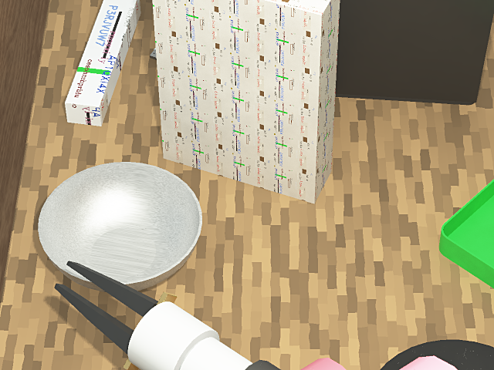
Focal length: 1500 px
More than 300 centimeters between the camera and the spot at pixel (333, 76)? Reply YES or NO.
NO
The spot at pixel (206, 358) is how far from the camera? Tell me briefly.
The spot at pixel (206, 358) sits about 144 centimeters away.
What's the distance to the box @ (102, 62) from the camera position? Tell me briefly.
Depth: 188 centimeters.
The bowl @ (121, 223) from the spot at pixel (206, 358), distance? Tell me briefly.
approx 34 centimeters
Can you measure the spot at pixel (356, 73) to the box @ (102, 62)? Tell me briefly.
Roughly 32 centimeters.
please estimate depth for the bowl @ (121, 223)
Tell me briefly.
It's 174 centimeters away.
What's the range from the camera to the spot at pixel (42, 100)? Tell me briefly.
It's 188 centimeters away.
